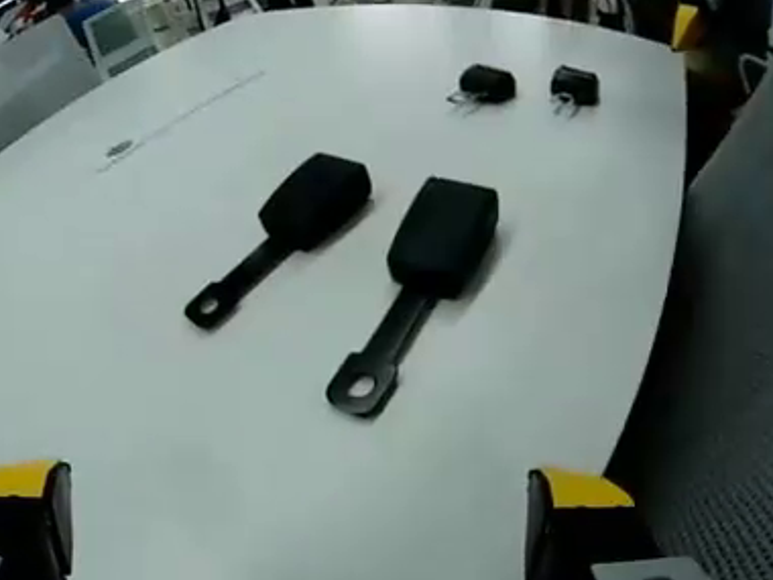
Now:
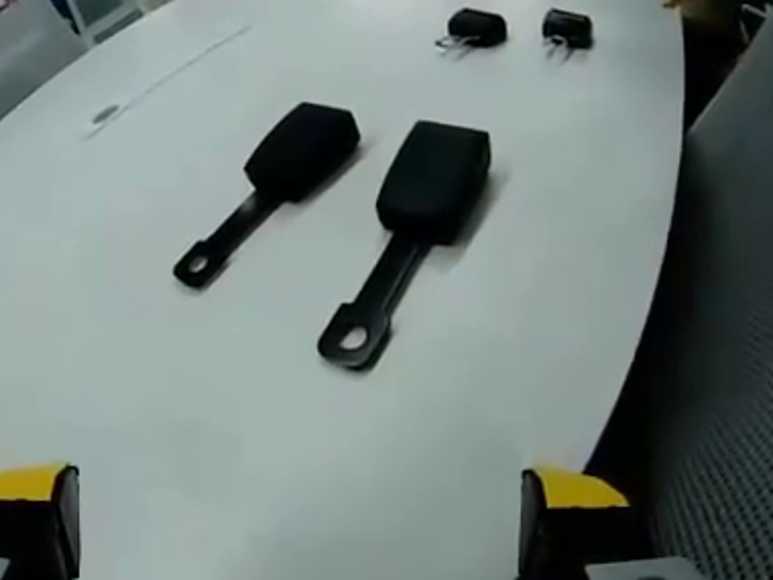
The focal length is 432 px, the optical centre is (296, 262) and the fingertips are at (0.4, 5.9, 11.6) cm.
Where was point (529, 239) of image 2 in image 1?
[533, 294]
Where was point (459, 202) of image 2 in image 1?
[466, 258]
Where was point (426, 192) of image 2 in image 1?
[435, 248]
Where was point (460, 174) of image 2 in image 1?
[469, 231]
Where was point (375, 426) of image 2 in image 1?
[379, 471]
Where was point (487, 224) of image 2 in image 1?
[492, 280]
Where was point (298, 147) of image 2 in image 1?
[311, 197]
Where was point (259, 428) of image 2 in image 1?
[264, 469]
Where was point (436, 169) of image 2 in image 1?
[446, 226]
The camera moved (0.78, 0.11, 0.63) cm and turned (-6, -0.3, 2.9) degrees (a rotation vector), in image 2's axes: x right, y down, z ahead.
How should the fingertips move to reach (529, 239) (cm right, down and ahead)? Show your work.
Match in image 1: (533, 294)
Lens distortion: too large to triangulate
Estimated depth ≈ 21.1 cm
Right of the camera ≈ 12.7 cm
Down from the camera ≈ -1.3 cm
From the fingertips = (right, down, depth) - fingertips = (12.7, -1.3, 21.1) - (0.4, 5.9, 11.6) = (12.3, -7.2, 9.5) cm
Between the fingers? no
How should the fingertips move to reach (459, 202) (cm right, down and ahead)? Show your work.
Match in image 1: (466, 258)
Lens distortion: too large to triangulate
Estimated depth ≈ 21.1 cm
Right of the camera ≈ 8.4 cm
Down from the camera ≈ -3.1 cm
From the fingertips = (right, down, depth) - fingertips = (8.4, -3.1, 21.1) - (0.4, 5.9, 11.6) = (8.0, -9.0, 9.5) cm
Between the fingers? no
